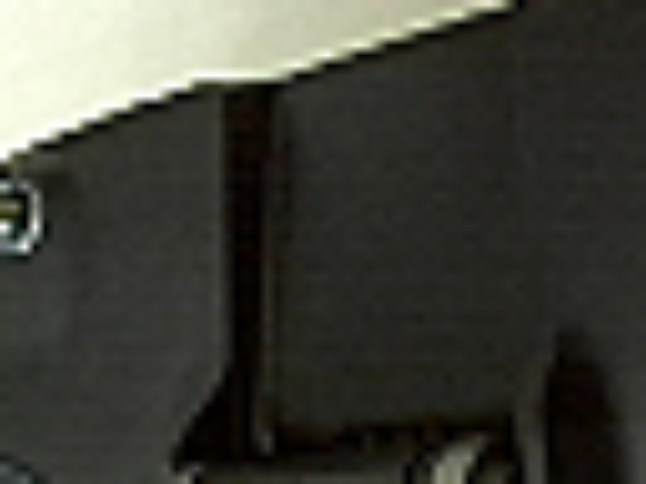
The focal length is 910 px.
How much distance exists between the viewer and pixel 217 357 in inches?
21.16

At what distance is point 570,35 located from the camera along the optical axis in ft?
1.458

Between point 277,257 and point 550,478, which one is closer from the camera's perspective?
point 550,478

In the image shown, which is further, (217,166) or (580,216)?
(217,166)

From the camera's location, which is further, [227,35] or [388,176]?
[227,35]

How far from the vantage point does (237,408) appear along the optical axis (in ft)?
1.739

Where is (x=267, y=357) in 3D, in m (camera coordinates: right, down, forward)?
(-0.032, 0.070, 0.546)

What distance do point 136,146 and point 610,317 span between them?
33.8 centimetres

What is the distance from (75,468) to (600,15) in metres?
0.410

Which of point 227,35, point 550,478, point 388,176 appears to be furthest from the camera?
point 227,35

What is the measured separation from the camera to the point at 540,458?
1.205 ft

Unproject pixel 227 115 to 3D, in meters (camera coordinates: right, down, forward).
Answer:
(-0.057, -0.077, 0.581)

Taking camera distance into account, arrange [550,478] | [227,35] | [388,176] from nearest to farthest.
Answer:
[550,478] < [388,176] < [227,35]

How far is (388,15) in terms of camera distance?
0.832 m

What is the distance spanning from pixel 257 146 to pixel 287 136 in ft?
0.071

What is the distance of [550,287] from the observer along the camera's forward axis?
16.54 inches

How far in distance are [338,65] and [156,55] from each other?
0.423 m

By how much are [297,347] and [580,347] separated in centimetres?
19.1

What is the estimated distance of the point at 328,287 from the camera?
0.545m

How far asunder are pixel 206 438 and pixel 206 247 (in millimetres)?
116

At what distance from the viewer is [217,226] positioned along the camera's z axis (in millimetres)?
561

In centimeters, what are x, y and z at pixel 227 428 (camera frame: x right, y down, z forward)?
(-5.4, 10.8, 52.5)

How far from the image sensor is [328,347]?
53.2cm
